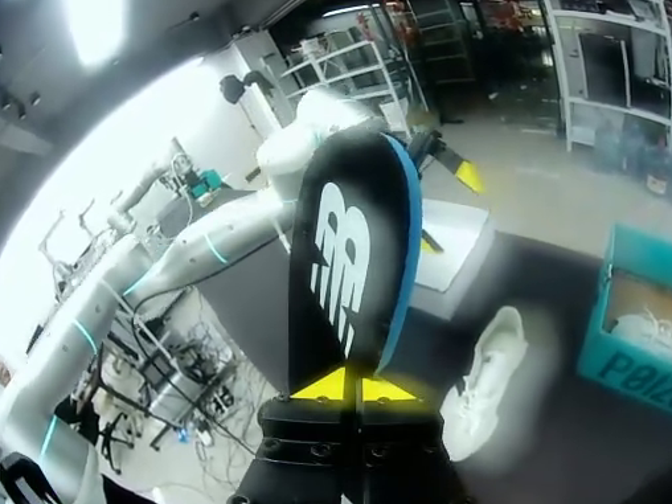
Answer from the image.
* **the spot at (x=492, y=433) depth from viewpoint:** 0.36 metres
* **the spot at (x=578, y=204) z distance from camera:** 1.51 metres
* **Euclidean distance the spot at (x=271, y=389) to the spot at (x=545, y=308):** 1.60 metres
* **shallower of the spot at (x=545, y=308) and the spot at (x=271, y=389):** the spot at (x=545, y=308)
